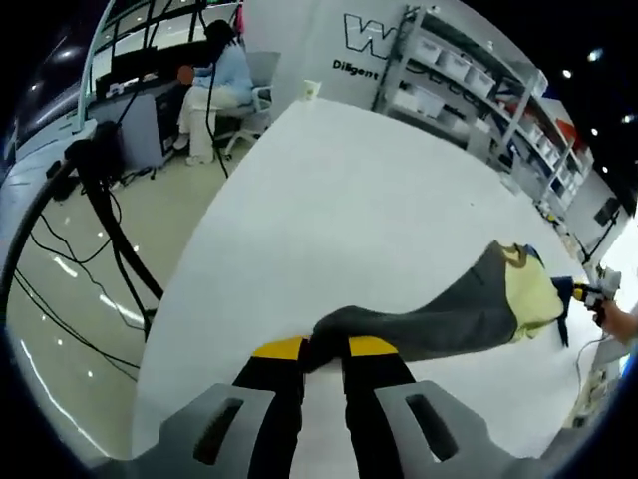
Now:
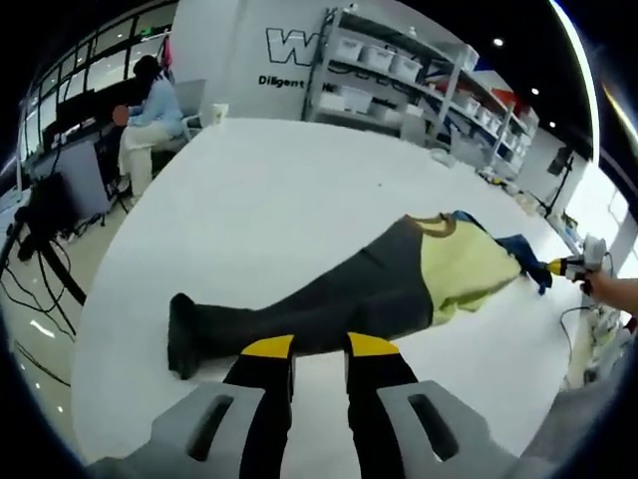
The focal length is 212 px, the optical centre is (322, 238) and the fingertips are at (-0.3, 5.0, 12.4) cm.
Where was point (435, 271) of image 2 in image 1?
[515, 299]
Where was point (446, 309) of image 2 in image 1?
[519, 333]
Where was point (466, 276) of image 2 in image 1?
[533, 308]
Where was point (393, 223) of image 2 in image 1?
[487, 246]
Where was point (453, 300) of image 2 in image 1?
[524, 326]
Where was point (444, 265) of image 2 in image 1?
[520, 295]
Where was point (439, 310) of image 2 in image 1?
[517, 332]
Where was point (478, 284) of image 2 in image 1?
[540, 317]
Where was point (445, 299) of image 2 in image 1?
[523, 324]
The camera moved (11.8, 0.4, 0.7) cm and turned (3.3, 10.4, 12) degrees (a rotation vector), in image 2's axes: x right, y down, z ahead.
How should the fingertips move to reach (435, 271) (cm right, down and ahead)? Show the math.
Match in image 1: (515, 299)
Lens distortion: too large to triangulate
Depth by eye: about 26.2 cm
Right of the camera: about 15.5 cm
Down from the camera: about 4.6 cm
From the fingertips = (right, down, depth) - fingertips = (15.5, 4.6, 26.2) - (-0.3, 5.0, 12.4) = (15.8, -0.4, 13.8) cm
Between the fingers? no
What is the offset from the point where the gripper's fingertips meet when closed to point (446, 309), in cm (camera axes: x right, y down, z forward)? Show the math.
Match in image 1: (519, 333)
Lens distortion: too large to triangulate
Depth by eye: about 21.4 cm
Right of the camera: about 14.8 cm
Down from the camera: about 8.5 cm
From the fingertips = (right, down, depth) - fingertips = (14.8, 8.5, 21.4) - (-0.3, 5.0, 12.4) = (15.1, 3.5, 9.0) cm
Between the fingers? no
